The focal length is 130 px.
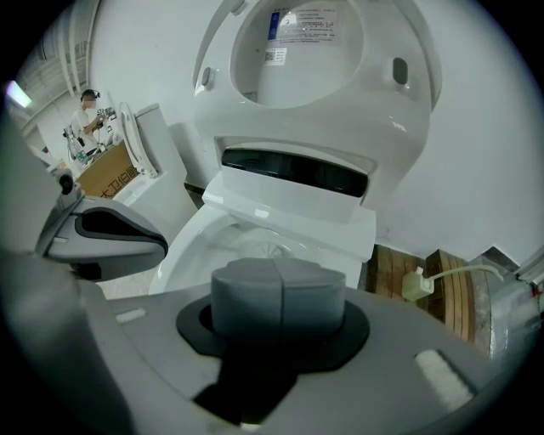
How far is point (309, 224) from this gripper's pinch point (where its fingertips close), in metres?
0.14

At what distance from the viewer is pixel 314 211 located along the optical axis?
0.722ft

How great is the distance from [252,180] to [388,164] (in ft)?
0.73

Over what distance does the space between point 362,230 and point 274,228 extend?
0.550ft

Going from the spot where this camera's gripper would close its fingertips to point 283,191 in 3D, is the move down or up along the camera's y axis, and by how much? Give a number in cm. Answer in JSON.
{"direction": "up", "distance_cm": 9.4}

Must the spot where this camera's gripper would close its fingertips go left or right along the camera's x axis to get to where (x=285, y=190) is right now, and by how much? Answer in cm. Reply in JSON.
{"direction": "right", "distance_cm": 2.6}

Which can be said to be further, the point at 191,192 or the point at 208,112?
the point at 191,192

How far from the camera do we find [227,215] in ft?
1.00

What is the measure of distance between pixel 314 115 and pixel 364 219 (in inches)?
7.43

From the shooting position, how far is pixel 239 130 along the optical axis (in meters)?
0.20

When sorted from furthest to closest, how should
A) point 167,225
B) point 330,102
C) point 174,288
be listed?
1. point 167,225
2. point 174,288
3. point 330,102

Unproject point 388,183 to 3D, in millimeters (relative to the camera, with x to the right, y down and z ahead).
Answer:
(167, -46, 149)

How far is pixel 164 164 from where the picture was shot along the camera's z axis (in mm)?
498

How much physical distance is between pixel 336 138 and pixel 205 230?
0.31 metres

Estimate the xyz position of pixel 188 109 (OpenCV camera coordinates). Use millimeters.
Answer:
(-395, -485, 419)

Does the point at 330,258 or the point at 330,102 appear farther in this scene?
the point at 330,258

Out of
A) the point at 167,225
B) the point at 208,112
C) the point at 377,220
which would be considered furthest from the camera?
the point at 167,225

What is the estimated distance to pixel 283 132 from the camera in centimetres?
17.0

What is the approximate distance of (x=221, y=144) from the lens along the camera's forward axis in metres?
0.25

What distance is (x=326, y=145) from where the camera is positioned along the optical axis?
0.524ft

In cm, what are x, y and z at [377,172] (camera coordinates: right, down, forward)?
(15.1, -6.2, 15.2)

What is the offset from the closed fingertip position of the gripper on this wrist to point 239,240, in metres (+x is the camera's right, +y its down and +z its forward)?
(-0.100, 0.027, 0.272)

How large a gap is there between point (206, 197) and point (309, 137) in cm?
27.7

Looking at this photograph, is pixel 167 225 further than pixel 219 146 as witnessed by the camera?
Yes

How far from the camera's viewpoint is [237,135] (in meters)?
0.20

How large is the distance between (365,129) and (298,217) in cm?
17.3

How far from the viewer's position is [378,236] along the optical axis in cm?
50.1
